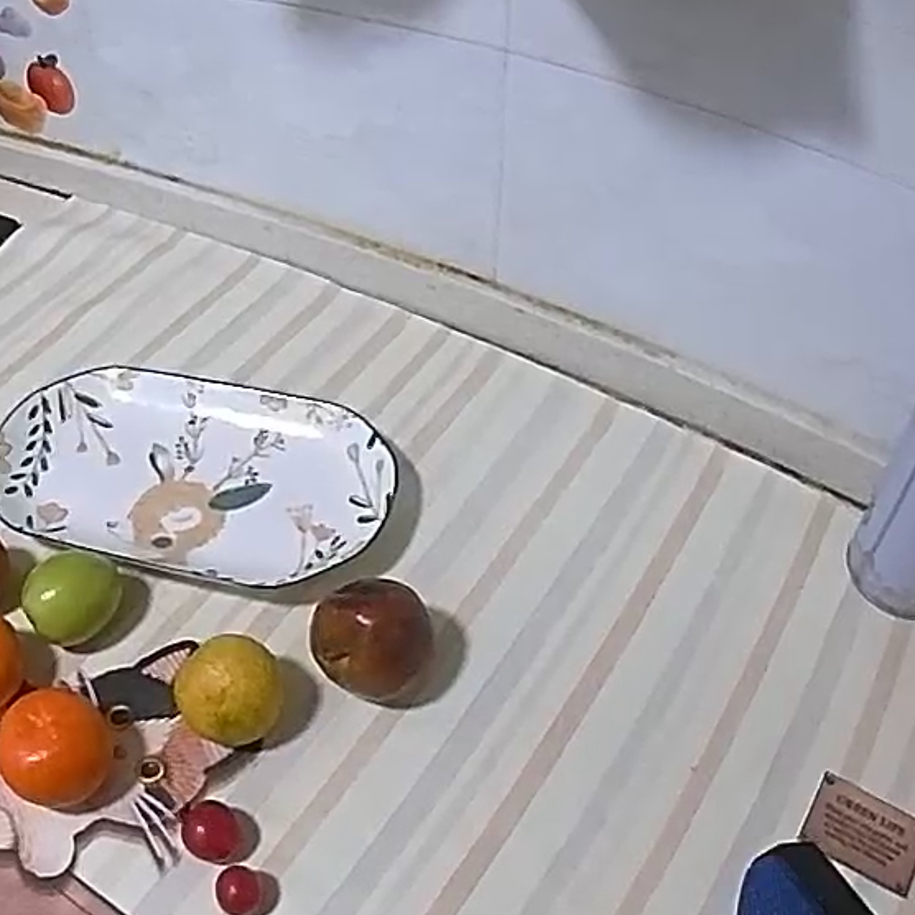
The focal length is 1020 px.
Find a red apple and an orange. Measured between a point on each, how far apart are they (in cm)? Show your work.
Red apple: pixel (371, 637), depth ~ 53.3 cm
Orange: pixel (55, 744), depth ~ 51.4 cm
Difference in the image plane ~ 17.4 cm
Depth difference = 53.3 - 51.4 = 1.9 cm
Straight-line distance = sqrt(difference in the image plane**2 + depth difference**2) = sqrt(17.4**2 + 1.9**2) = 17.5 cm
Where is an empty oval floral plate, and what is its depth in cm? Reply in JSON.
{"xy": [198, 476], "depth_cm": 67.4}
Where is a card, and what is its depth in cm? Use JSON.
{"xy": [866, 833], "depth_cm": 49.8}
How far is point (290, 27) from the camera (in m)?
0.649
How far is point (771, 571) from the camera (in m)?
0.609
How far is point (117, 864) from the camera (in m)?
0.520
